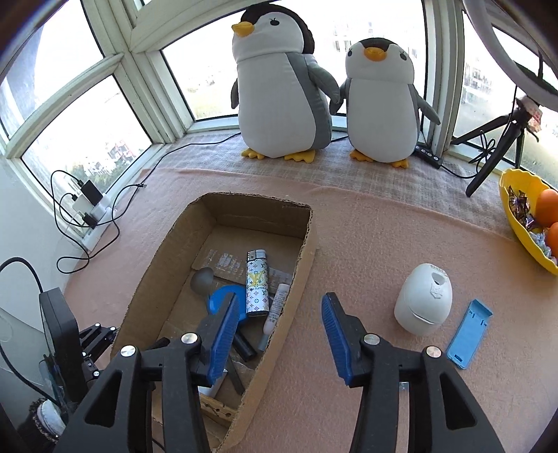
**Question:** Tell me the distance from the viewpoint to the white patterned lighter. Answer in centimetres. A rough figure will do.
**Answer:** The camera is 25 cm from the white patterned lighter.

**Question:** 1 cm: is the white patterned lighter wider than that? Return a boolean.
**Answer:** true

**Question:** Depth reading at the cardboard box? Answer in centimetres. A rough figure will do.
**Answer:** It's about 31 cm away.

